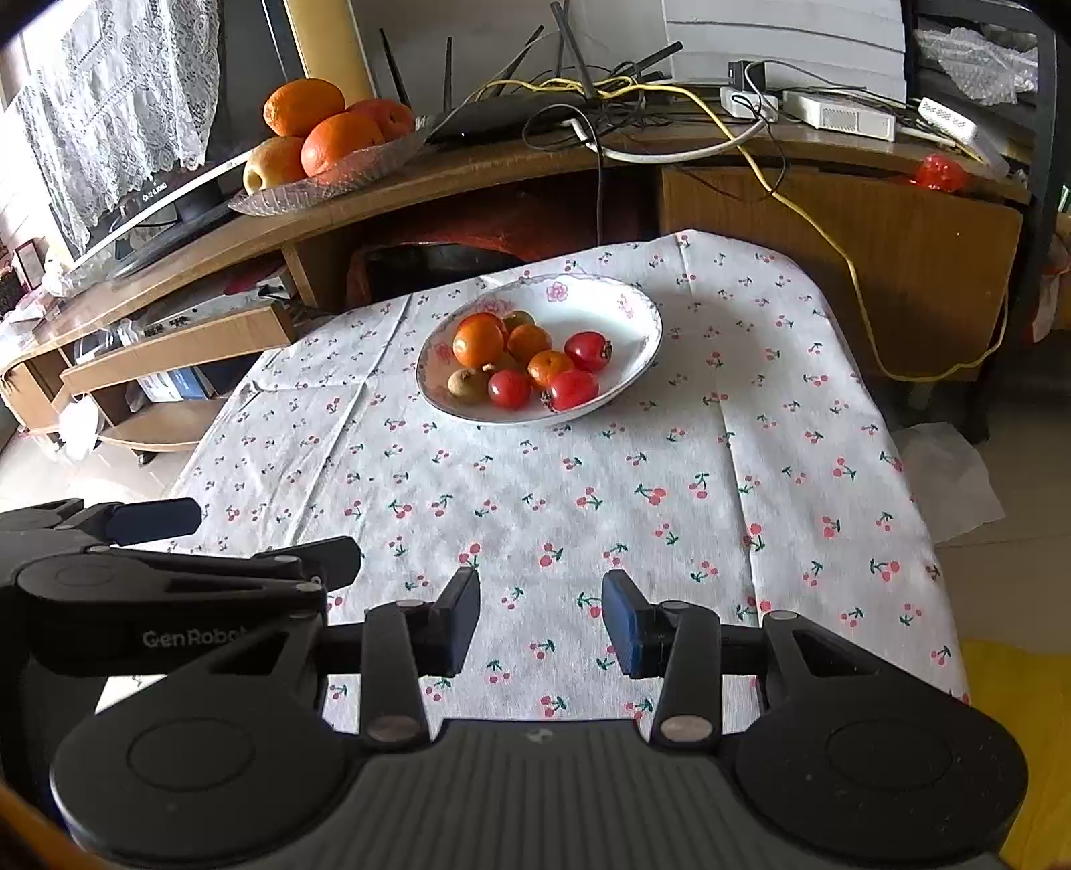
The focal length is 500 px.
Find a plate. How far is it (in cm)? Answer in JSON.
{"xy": [563, 303], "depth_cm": 40.9}
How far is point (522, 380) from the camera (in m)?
0.34
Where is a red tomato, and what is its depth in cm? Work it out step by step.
Position in the image: (589, 351)
Opposite edges: (573, 335), (605, 366)
Apparent size = sqrt((605 - 573)^2 + (366 - 335)^2) = 45 px
Actual size ≈ 3.2 cm
Depth = focal length * actual size / apparent size = 500 * 3.2 / 45 = 35.6 cm
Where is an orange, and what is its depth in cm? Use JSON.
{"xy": [299, 104], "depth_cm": 38.1}
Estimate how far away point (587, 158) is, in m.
0.39
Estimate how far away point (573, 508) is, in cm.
29.1
